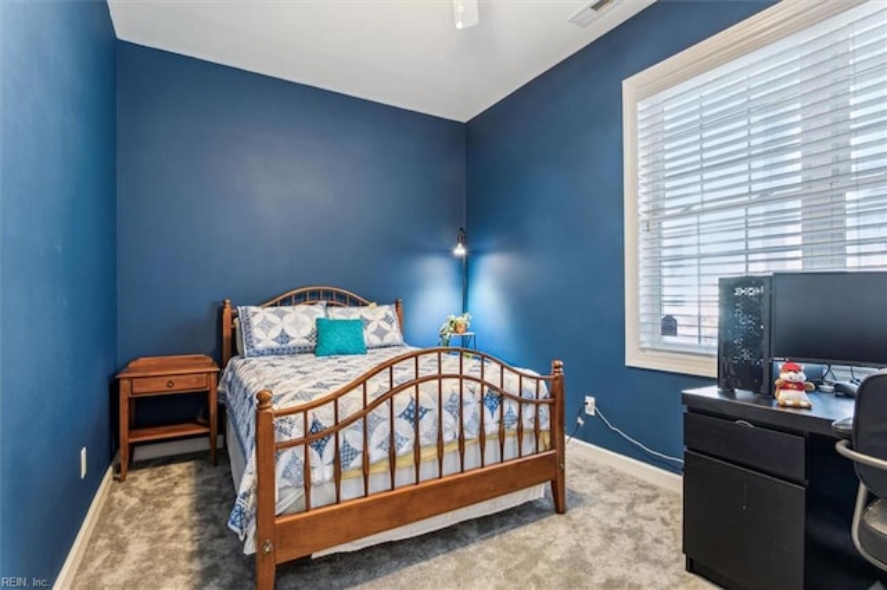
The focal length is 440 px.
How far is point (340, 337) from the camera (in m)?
3.203
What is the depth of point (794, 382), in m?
1.563
